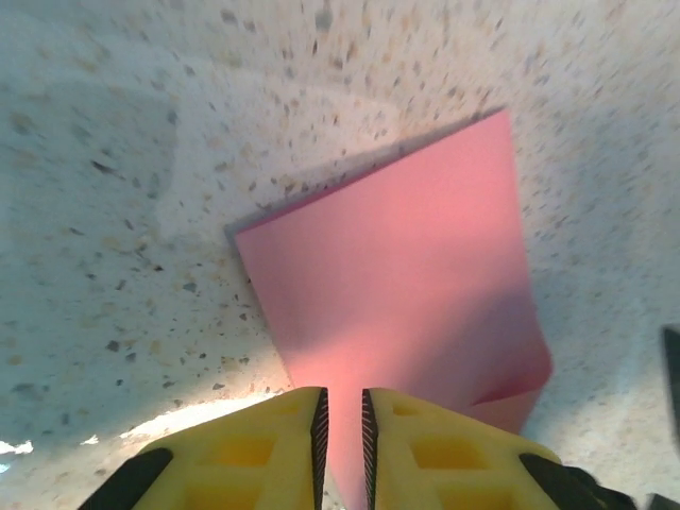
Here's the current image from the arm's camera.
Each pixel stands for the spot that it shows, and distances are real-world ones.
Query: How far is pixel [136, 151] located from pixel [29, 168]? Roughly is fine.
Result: 18 mm.
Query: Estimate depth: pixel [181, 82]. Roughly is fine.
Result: 84 mm.
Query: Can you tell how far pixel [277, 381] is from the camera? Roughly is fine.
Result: 110 mm.
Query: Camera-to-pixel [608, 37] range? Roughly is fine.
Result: 147 mm.
